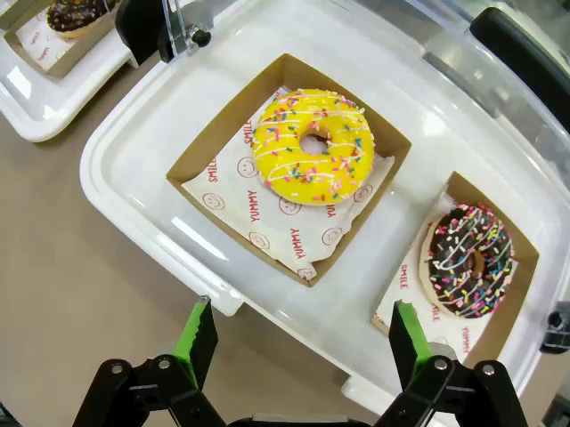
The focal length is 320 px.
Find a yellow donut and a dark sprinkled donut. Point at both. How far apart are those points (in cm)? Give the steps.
Yellow donut: pixel (305, 178), depth ≈ 22.0 cm
Dark sprinkled donut: pixel (68, 15), depth ≈ 23.2 cm
Gap in the image plane ≈ 30.5 cm
Depth gap = 23.2 - 22.0 = 1.2 cm
Straight-line distance = sqrt(gap in the image plane^2 + depth gap^2) = sqrt(30.5^2 + 1.2^2) = 30.5 cm
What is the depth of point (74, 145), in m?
0.247
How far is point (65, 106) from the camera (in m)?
0.226
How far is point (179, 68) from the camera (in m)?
0.247
